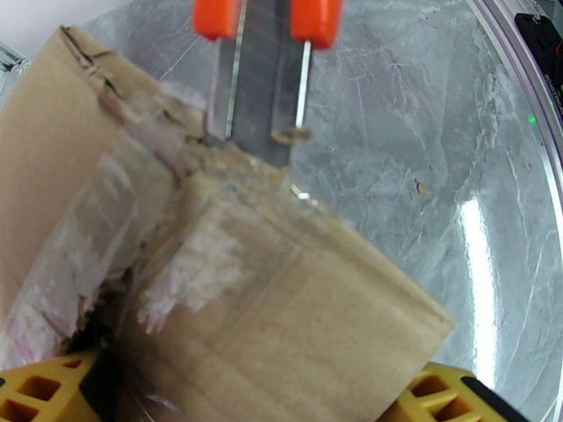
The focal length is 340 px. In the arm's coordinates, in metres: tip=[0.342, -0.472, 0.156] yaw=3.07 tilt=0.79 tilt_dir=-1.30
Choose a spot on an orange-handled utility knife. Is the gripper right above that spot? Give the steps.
Orange-handled utility knife: pixel (260, 54)
Spot straight below the gripper: (242, 367)
Error right in the picture: about 0.018 m
Error up in the picture: about 0.066 m
Picture right, in the arm's axes = (cos(yaw), sin(yaw)) = (cos(3.07), sin(3.07)) = (-0.997, 0.072)
Picture up, in the arm's axes = (-sin(yaw), cos(yaw)) = (-0.072, -0.997)
Move = error right * picture right + error up * picture up = 0.018 * (-0.997, 0.072) + 0.066 * (-0.072, -0.997) = (-0.023, -0.065) m
Target = tip + move = (0.342, -0.472) + (-0.023, -0.065) = (0.319, -0.537) m
Distance to move = sqrt((-0.023)^2 + (-0.065)^2) = 0.069 m
Lined up (within 0.02 m)? 0.069 >= 0.02, so no
